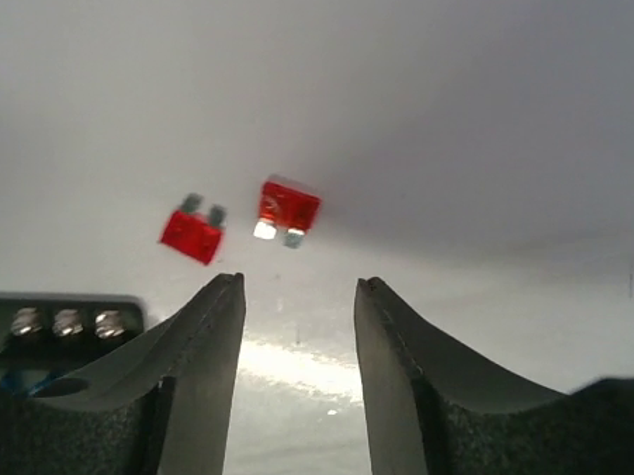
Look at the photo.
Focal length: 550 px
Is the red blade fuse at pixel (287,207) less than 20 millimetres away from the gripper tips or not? no
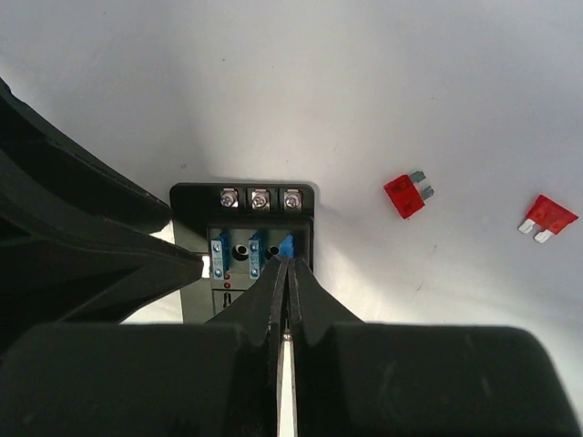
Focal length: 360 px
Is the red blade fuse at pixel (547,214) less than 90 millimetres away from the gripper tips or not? no
